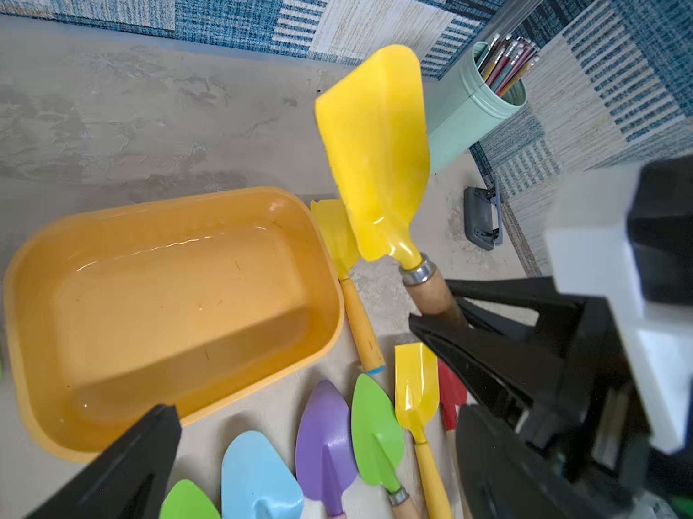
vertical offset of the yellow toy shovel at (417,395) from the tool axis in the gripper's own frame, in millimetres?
220 down
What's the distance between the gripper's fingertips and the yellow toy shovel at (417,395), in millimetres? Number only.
308
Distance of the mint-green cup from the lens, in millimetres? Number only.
419
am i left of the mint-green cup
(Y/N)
Y
